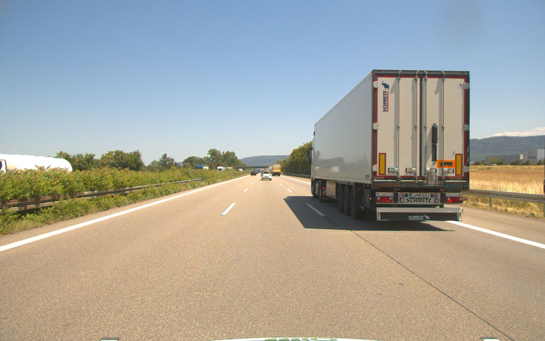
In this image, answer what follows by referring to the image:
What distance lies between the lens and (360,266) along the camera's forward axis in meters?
7.34

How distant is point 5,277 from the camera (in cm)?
650

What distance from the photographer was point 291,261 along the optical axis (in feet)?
25.8

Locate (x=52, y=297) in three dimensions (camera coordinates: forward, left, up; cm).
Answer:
(545, 267, -147)

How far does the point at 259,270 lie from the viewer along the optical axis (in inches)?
279

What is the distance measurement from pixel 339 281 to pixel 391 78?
20.2ft

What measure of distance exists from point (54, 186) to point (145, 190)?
28.6 feet

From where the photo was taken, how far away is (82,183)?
1669cm

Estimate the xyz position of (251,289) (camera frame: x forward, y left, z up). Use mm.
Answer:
(5946, 328, -1503)

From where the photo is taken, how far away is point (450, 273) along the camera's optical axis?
23.0 feet

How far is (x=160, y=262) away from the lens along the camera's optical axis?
7618 millimetres

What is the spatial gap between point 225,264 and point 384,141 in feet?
17.3

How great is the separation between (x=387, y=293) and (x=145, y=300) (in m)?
2.97

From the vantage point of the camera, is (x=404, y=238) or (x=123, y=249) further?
(x=404, y=238)

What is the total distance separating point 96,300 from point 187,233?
570 cm

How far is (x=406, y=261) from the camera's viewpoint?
25.5 feet

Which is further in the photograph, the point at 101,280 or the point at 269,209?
the point at 269,209

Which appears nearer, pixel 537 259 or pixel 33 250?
pixel 537 259

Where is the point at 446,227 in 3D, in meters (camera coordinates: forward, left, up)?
(12.91, -4.77, -1.60)

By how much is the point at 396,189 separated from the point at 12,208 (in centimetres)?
972

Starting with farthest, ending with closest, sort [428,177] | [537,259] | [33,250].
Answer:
[428,177] > [33,250] > [537,259]

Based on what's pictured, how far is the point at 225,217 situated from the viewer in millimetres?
15061

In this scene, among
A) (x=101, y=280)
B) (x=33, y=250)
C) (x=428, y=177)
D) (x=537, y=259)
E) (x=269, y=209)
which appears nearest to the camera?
(x=101, y=280)
